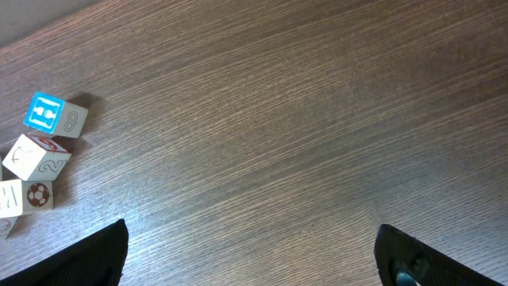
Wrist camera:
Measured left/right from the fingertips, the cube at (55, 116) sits 17 cm left.
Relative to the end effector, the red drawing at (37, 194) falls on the left.
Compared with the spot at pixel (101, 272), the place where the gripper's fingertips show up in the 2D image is higher.
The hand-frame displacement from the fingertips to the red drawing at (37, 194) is 19 cm left, 6 cm down and 11 cm forward.
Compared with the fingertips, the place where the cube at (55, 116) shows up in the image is higher.
